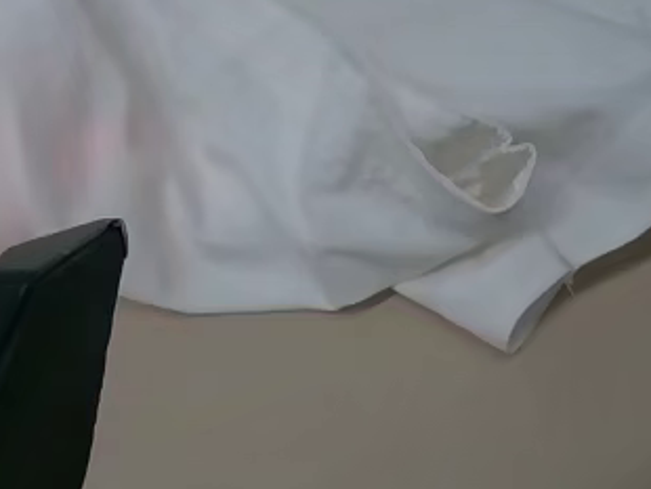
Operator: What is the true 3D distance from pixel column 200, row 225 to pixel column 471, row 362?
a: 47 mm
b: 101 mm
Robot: b: 101 mm
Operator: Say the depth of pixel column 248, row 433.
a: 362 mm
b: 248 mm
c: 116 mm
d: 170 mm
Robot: b: 248 mm
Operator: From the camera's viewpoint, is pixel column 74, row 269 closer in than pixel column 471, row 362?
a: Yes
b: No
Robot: a: Yes
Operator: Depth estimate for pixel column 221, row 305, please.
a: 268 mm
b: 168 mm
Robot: a: 268 mm
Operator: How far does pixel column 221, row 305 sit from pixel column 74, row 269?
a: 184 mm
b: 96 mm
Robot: a: 184 mm
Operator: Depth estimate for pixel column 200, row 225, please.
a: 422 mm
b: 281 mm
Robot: b: 281 mm
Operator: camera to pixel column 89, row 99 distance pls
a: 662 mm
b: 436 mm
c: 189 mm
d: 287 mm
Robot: d: 287 mm
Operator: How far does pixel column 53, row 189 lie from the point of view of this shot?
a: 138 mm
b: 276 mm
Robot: b: 276 mm
